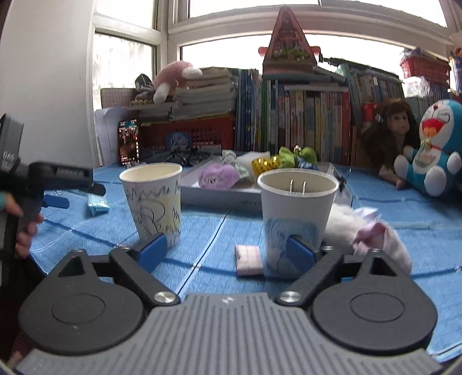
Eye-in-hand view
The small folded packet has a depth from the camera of 21.3 cm.
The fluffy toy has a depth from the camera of 17.7 cm.
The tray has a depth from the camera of 33.3 cm.
